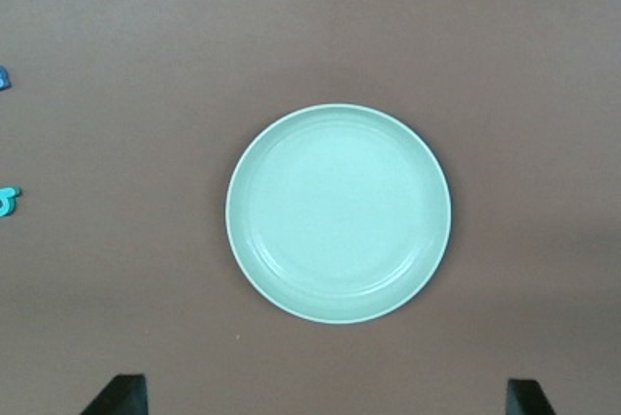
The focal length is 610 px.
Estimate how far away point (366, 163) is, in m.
0.552
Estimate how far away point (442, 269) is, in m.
0.571
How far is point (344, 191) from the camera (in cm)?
55.6
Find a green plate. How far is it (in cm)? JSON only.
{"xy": [339, 213], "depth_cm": 56.0}
